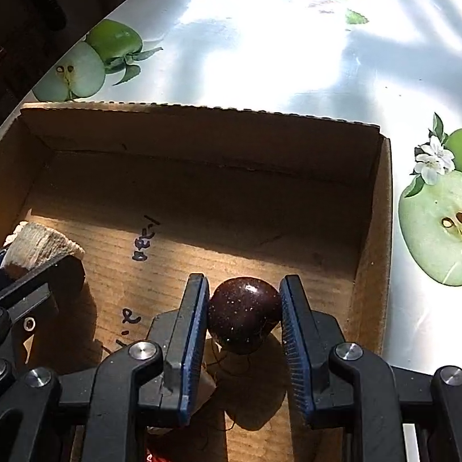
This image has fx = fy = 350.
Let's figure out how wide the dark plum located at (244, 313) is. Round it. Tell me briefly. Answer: Something like 2 cm.
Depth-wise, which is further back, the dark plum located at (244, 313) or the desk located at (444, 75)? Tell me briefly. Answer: The desk, by depth.
